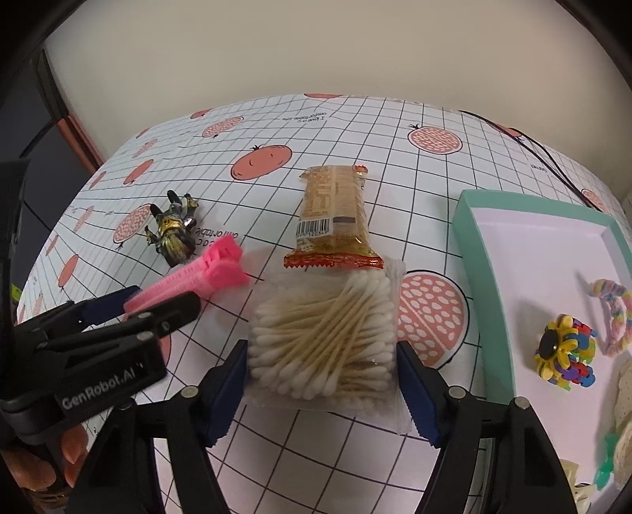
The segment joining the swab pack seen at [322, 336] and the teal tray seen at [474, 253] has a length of four inches.
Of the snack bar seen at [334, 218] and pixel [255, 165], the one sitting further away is pixel [255, 165].
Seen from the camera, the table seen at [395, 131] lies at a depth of nine inches.
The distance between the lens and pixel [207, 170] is ten inches.
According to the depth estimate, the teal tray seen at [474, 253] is five inches from the camera.
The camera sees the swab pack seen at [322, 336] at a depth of four inches.
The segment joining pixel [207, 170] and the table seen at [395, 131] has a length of nine inches.
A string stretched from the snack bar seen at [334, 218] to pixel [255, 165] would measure six inches.
